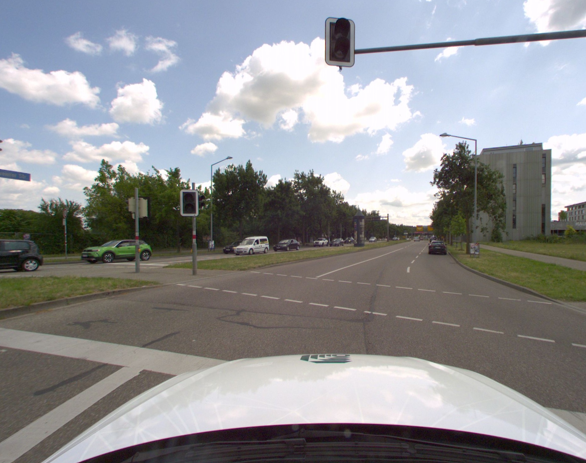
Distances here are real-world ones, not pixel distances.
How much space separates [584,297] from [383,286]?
5380mm

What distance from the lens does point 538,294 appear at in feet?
27.1

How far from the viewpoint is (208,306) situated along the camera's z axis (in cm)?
664

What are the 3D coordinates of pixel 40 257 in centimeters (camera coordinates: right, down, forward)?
(-1164, 124, 1527)

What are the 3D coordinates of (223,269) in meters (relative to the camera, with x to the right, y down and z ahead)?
(-3.03, 1.67, 13.77)

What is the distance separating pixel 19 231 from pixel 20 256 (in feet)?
54.3

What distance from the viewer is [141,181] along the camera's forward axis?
31575 mm

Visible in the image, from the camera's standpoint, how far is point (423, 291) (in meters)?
8.58

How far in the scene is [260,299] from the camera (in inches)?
289

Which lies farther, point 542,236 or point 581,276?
point 542,236

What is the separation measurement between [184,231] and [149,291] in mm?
30863

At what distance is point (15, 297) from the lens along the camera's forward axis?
6.48 m

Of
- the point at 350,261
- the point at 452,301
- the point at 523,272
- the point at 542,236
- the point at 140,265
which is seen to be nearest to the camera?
the point at 452,301

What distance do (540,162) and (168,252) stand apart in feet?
286

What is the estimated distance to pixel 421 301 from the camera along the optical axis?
735 centimetres

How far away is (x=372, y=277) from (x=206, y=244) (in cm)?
3225

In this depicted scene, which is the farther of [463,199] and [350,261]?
[463,199]

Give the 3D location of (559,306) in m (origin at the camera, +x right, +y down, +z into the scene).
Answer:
(6.53, 1.81, 6.78)

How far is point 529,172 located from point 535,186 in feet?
12.9

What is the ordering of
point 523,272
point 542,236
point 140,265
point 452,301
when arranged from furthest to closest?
point 542,236, point 140,265, point 523,272, point 452,301

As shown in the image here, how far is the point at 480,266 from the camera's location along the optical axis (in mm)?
14917

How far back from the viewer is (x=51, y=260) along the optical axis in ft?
51.1

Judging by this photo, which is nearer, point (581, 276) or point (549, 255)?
point (581, 276)
